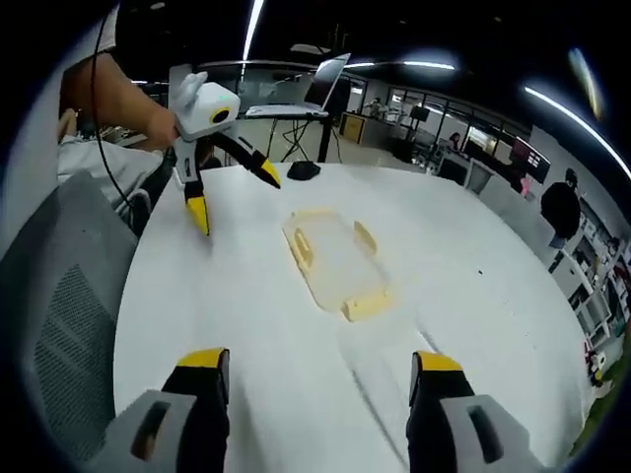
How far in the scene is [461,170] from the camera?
293.8 cm

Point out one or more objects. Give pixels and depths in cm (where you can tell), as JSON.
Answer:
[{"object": "stand", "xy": [324, 140], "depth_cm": 79.0}, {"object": "grey mesh chair", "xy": [60, 315]}, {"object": "container", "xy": [331, 257], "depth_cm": 28.8}]

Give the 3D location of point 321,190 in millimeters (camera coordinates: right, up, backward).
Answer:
(11, 135, -443)

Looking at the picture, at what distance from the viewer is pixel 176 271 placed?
224mm

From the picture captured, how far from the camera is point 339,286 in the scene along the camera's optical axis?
250 millimetres

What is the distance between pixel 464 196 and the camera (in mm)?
704

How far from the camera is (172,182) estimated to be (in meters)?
0.399

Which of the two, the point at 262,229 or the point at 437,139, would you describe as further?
the point at 437,139

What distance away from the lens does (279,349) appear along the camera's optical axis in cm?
18.2

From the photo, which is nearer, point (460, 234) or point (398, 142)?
point (460, 234)

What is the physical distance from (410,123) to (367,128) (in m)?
1.256

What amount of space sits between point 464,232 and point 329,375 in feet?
1.595

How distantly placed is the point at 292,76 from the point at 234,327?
20.190ft

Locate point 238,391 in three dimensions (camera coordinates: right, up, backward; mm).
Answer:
(-69, -122, -143)

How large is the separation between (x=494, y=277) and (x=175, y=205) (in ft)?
2.193

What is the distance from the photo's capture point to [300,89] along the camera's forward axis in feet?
14.117

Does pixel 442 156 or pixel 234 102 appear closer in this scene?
pixel 234 102

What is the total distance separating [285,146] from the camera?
2910 millimetres
